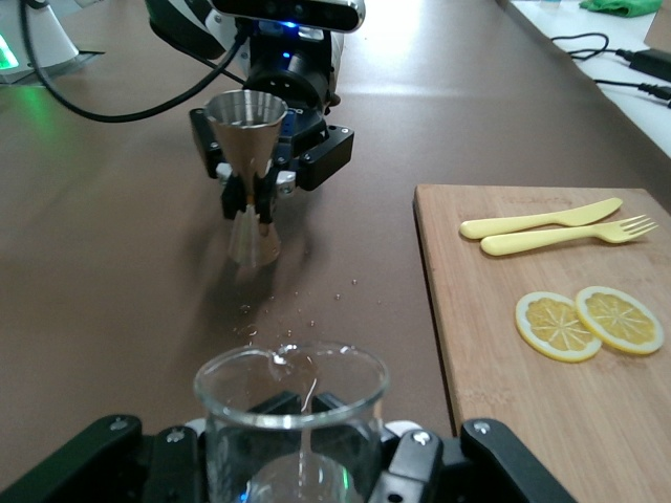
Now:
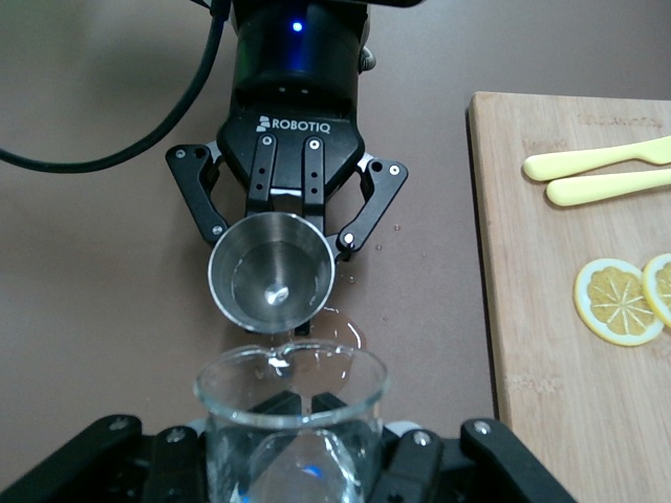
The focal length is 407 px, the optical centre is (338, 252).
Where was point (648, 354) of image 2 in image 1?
[593, 369]
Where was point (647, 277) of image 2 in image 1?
[578, 303]
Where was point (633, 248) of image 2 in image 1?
[564, 286]
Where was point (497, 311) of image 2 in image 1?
[445, 337]
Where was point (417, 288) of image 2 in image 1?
[373, 328]
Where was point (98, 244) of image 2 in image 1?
[82, 300]
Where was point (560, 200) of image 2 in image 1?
[494, 250]
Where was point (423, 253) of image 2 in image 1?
[378, 300]
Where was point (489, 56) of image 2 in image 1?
[429, 167]
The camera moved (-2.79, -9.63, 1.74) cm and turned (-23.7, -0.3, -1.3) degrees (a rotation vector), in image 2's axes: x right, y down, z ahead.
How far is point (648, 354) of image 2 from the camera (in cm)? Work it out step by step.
Same point in image 1: (593, 369)
Lens distortion: small
With the camera's turn undone = (593, 369) rotated by (23.7, 0.3, 1.3) degrees = (587, 203)
Parallax in y = 203 - 354 = -151 px
Pixels from centre = 203 - 252 = -49 px
Depth = (focal length * move down - pixels from centre * move ahead) / parallax = (407 * (-9.63) - (-49) * 1.74) / (-151) = (-3919.41 - (-85.26)) / (-151) = -3834.15 / (-151) = 25.4 cm
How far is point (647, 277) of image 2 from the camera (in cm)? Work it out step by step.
Same point in image 1: (578, 303)
Lens distortion: small
With the camera's turn undone = (578, 303) rotated by (23.7, 0.3, 1.3) degrees = (589, 137)
Parallax in y = 137 - 277 = -140 px
Pixels from centre = 137 - 252 = -115 px
Depth = (focal length * move down - pixels from centre * move ahead) / parallax = (407 * (-9.63) - (-115) * 1.74) / (-140) = (-3919.41 - (-200.1)) / (-140) = -3719.31 / (-140) = 26.6 cm
